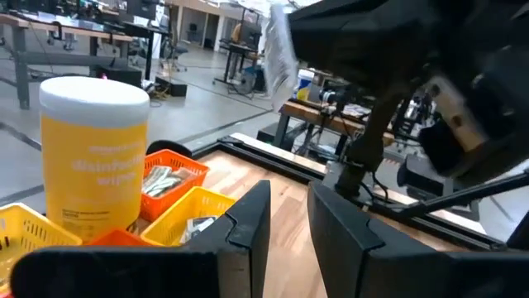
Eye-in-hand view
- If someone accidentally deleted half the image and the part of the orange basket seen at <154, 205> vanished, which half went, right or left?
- left
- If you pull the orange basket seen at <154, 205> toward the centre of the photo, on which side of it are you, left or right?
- right
